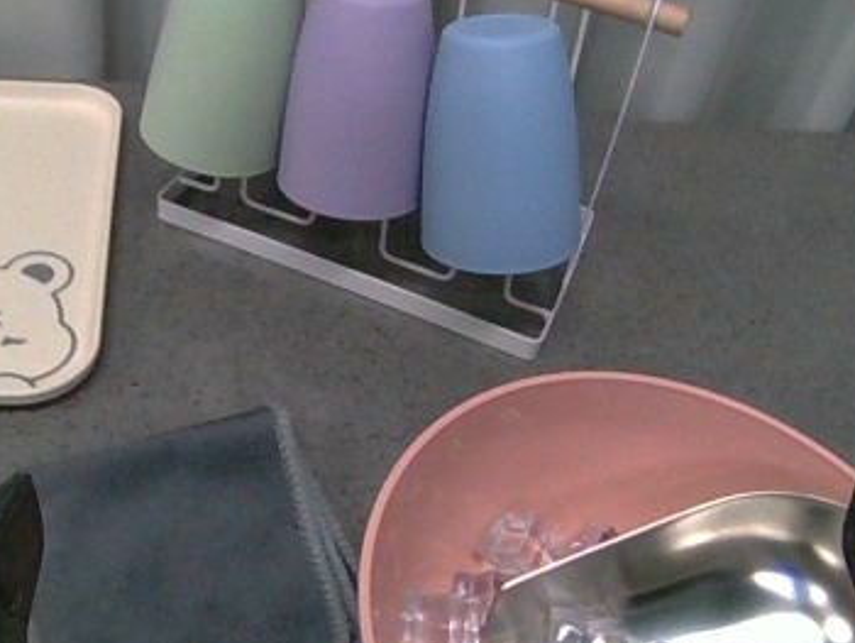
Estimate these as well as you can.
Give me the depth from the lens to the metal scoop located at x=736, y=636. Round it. 12 inches.
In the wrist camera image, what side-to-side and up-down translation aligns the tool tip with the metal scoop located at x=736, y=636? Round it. 5 inches to the right and 7 inches down.
